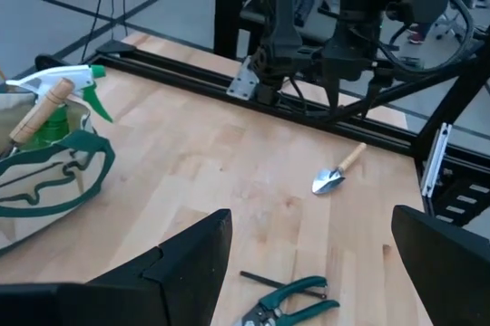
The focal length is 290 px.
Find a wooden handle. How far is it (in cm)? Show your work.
Pixel: (39, 113)
Opposite edges: (15, 141), (69, 80)
Size in pixels = √((69 - 15)² + (141 - 80)²) = 81 px
Physical size ≈ 8.2 cm
Depth = focal length × physical size / size in pixels = 290 × 8.2 / 81 = 29.4 cm
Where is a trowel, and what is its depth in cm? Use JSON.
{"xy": [329, 177], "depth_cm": 55.0}
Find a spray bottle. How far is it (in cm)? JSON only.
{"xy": [82, 75], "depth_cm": 33.7}
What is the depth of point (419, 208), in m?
0.56
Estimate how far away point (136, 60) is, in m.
0.66
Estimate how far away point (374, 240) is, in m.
0.49
